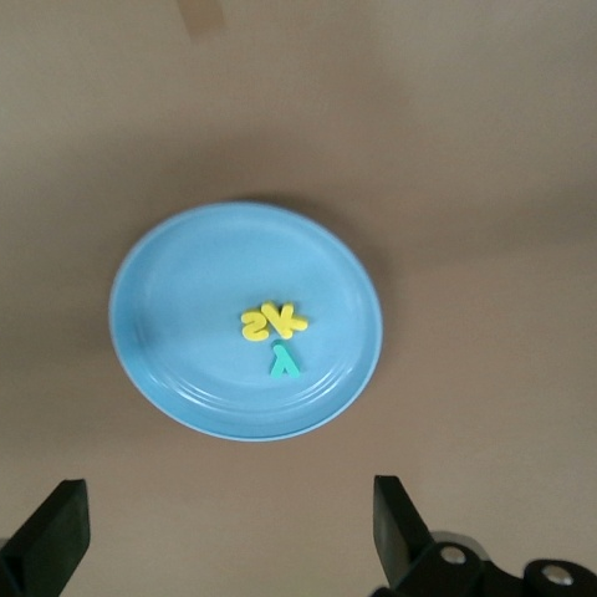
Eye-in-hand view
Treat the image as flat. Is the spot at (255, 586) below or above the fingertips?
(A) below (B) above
A
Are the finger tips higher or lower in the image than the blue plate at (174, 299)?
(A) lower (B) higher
A
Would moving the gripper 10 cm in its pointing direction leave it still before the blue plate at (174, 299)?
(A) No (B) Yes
B
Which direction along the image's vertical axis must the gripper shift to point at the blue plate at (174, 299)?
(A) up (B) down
A
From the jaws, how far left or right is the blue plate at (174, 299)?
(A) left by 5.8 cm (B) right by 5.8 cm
A
